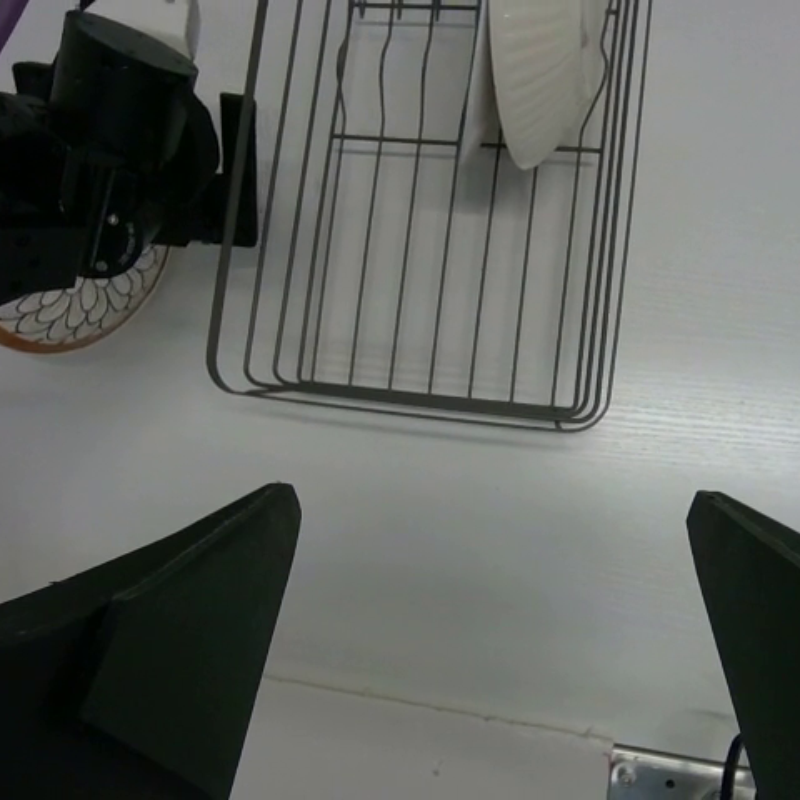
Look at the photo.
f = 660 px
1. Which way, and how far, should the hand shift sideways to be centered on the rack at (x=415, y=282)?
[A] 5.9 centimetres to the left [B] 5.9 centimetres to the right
A
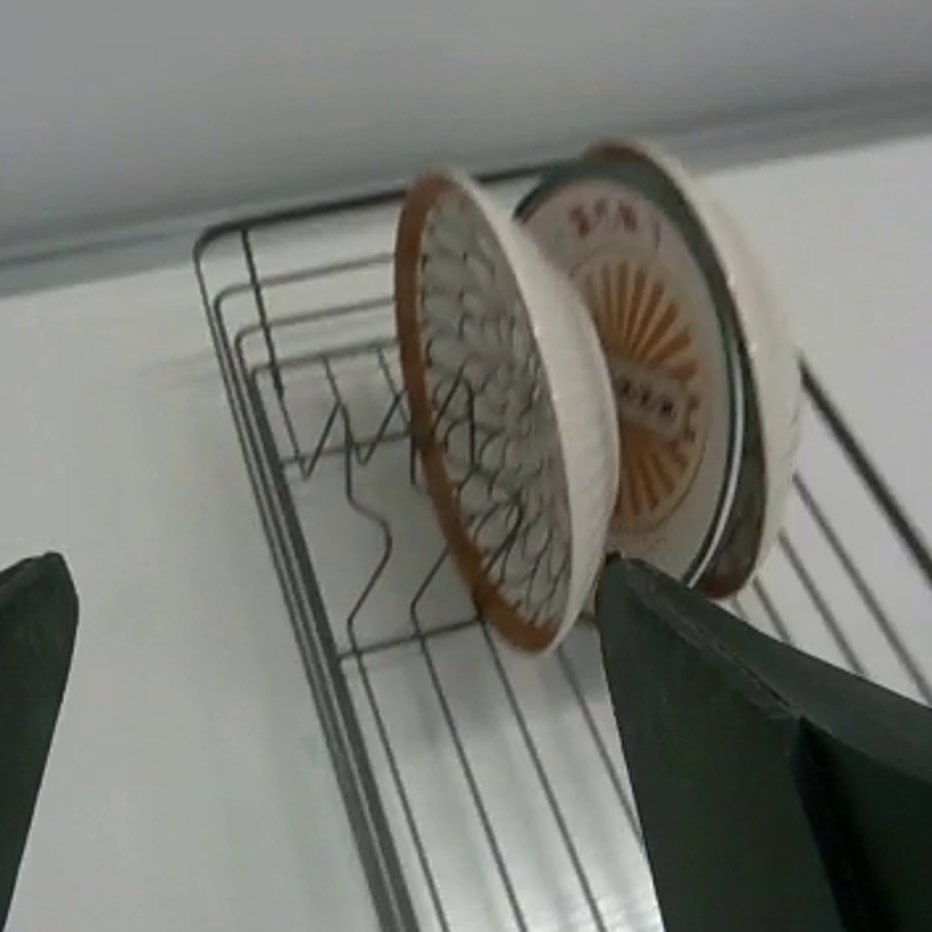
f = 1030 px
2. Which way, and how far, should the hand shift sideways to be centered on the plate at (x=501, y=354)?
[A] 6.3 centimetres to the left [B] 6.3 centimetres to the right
B
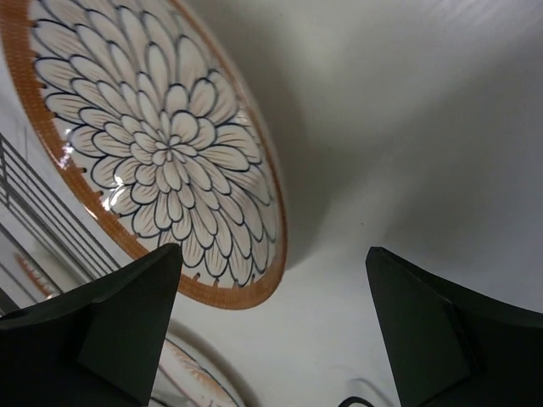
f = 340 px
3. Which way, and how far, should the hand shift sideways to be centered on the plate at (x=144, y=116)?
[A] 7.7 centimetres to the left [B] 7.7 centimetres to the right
A
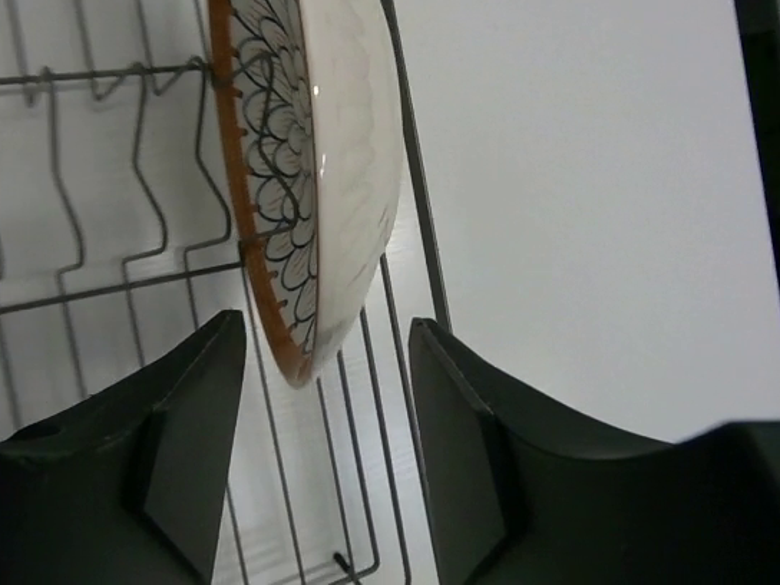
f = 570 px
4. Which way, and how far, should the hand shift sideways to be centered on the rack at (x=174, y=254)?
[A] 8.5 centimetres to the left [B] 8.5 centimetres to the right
A
